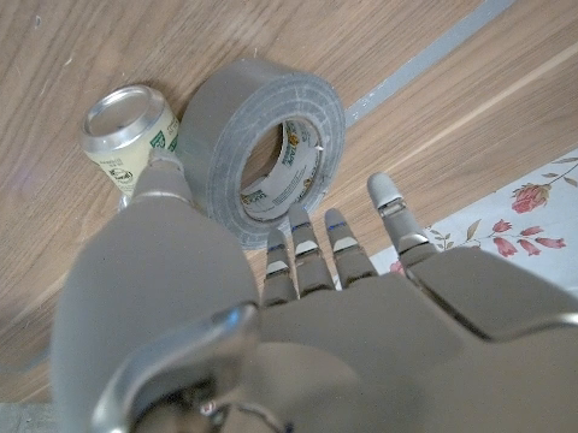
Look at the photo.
Prompt: What distance separates the surface at [177, 90] from the camera?
Response: approximately 0.213 metres

Prompt: How much is the distance from the surface at [177, 90] to the surface at [502, 31]?
Response: approximately 0.286 metres

Prompt: Is the surface at [9, 102] further back in the scene than the surface at [502, 31]?
Response: no

Prompt: What depth does the camera see the surface at [249, 18] at?
Response: approximately 0.196 metres

Prompt: Could you tell me how far apart the surface at [496, 251] and the surface at [9, 102] really are?
Response: approximately 0.558 metres

